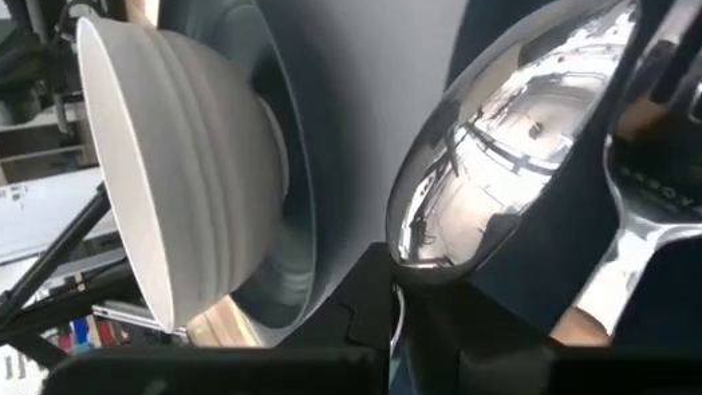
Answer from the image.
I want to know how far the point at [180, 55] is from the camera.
176 millimetres
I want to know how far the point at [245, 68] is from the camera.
239 millimetres
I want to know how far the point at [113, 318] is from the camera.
673 millimetres
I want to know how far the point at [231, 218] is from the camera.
173 millimetres
